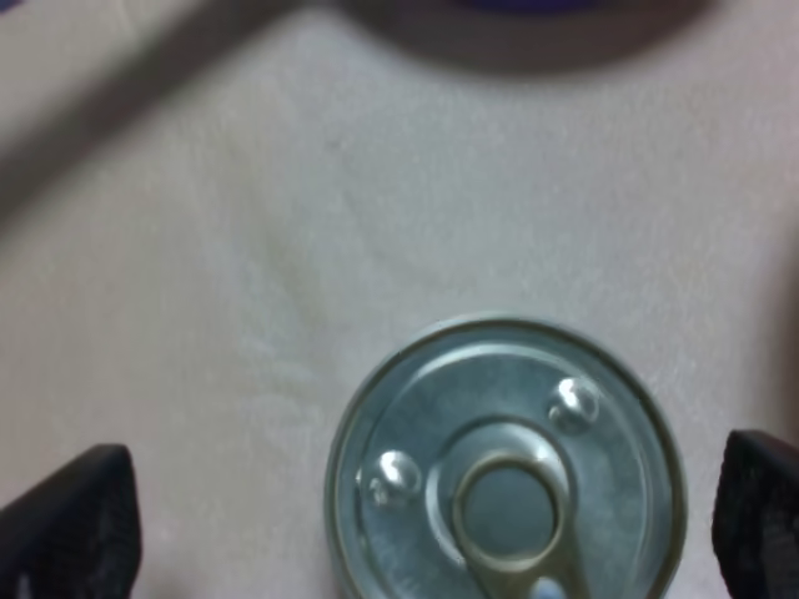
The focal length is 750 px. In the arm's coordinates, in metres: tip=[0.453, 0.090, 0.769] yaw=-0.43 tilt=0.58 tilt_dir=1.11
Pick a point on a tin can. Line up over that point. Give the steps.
Tin can: pixel (506, 463)
Spot straight below the gripper: (421, 491)
Gap right in the image ≈ 0.015 m
Gap up in the image ≈ 0.005 m
Image right, in the arm's axes = (cos(yaw), sin(yaw)) = (cos(-0.43), sin(-0.43)) = (0.909, -0.417)
Image up, in the arm's axes = (-sin(yaw), cos(yaw)) = (0.417, 0.909)
Move = gap right * image right + gap up * image up = 0.015 * (0.909, -0.417) + 0.005 * (0.417, 0.909) = (0.016, -0.002) m
Target = tip + move = (0.453, 0.090) + (0.016, -0.002) = (0.469, 0.088) m
Length of the move = sqrt(0.016^2 + (-0.002)^2) = 0.016 m
Lined up before the move (within 0.02 m)? 0.016 < 0.02, so yes
